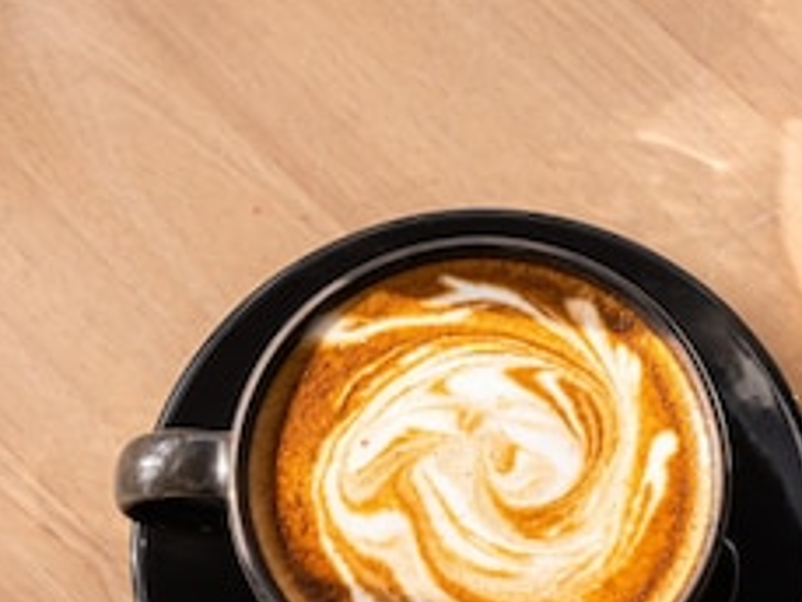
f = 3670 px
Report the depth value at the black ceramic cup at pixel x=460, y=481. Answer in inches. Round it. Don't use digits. thirty-two inches
